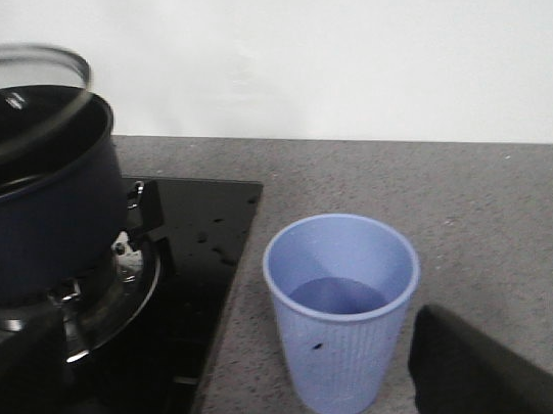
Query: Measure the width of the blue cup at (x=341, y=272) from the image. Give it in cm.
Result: ~7.4 cm
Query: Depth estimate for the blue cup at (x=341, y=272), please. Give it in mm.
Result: ~321 mm
